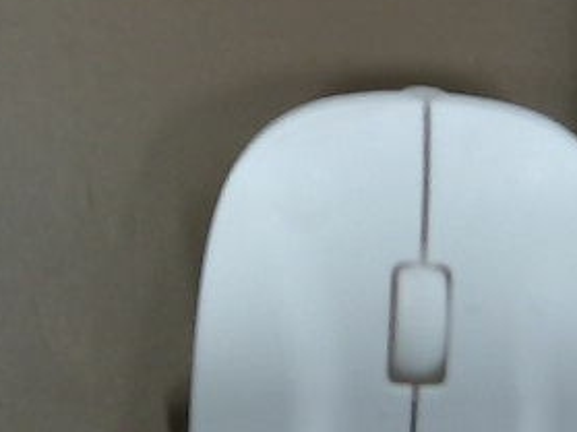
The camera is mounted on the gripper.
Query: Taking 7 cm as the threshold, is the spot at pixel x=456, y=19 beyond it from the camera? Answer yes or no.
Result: Yes
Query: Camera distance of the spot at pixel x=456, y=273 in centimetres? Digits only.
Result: 13.3
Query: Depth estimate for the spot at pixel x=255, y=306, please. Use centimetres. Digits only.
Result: 13.6
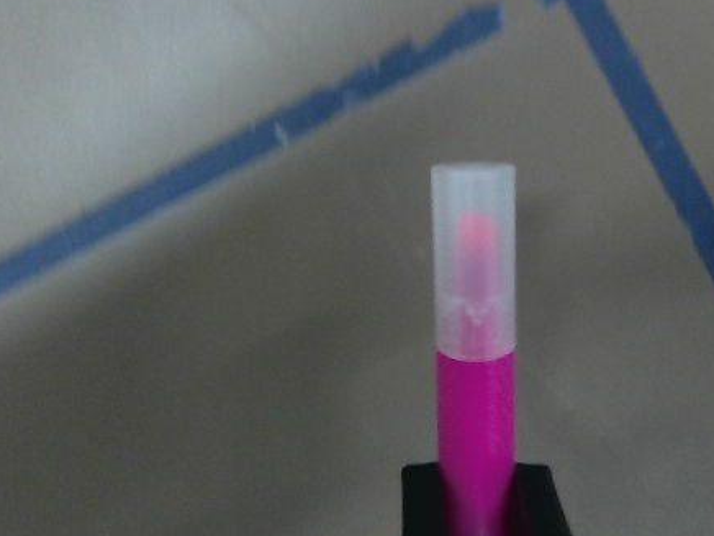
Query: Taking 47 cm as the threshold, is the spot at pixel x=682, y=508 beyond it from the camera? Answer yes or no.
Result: No
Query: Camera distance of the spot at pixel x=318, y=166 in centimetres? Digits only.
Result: 21.6
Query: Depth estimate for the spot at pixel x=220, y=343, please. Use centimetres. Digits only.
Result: 22.8
